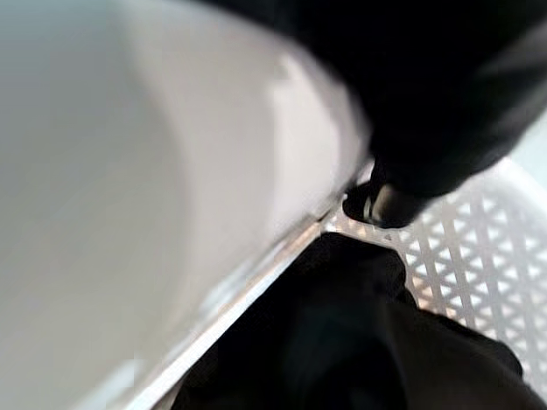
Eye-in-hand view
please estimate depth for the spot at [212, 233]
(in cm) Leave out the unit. 6.2
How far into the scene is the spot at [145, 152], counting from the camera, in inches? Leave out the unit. 2.4
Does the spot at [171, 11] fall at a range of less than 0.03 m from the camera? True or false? False.
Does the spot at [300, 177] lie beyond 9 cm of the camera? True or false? False.
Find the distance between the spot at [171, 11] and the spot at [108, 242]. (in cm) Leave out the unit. 4.5
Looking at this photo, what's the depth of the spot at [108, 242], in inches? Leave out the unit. 2.3
